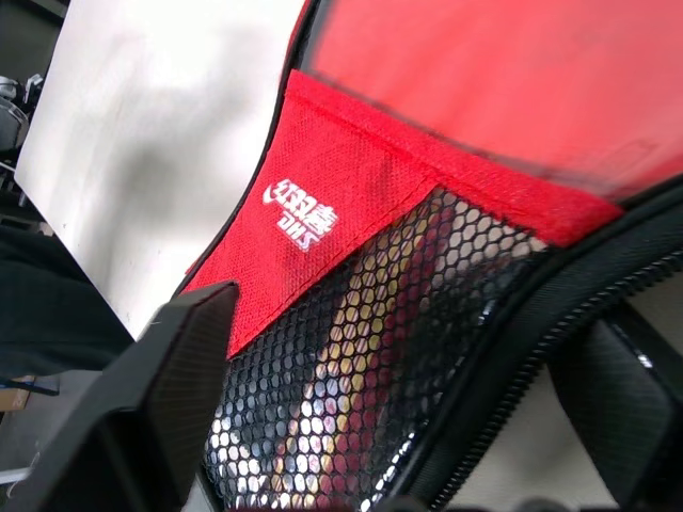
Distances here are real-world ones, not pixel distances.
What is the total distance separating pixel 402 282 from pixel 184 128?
22.9 cm

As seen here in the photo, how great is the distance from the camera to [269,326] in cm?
13.0

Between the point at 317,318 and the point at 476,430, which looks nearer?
the point at 476,430

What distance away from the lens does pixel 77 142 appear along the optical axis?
16.83 inches

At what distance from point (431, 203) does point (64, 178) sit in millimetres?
456

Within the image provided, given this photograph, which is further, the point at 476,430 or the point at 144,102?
the point at 144,102

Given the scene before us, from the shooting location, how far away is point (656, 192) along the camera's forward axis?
0.236 feet

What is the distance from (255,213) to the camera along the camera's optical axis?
0.149 m

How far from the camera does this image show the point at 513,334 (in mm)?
79

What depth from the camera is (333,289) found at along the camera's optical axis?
0.117 meters

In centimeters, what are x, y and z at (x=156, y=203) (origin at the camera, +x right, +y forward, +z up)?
(-12.1, 28.4, 3.5)

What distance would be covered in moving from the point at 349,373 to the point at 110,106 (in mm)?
383

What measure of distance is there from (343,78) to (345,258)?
0.243 ft

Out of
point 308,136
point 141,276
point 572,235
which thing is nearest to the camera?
point 572,235

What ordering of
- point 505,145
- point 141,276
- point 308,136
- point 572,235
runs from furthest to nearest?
point 141,276 → point 308,136 → point 505,145 → point 572,235

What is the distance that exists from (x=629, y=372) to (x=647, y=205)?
29mm

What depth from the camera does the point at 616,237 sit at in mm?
72

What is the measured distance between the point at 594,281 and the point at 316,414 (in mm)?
73

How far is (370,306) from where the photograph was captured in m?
0.107

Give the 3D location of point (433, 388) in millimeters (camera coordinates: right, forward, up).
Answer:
(21, 87, -28)

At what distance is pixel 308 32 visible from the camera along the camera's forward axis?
0.172 meters

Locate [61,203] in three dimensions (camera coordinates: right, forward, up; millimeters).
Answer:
(-279, 425, 53)
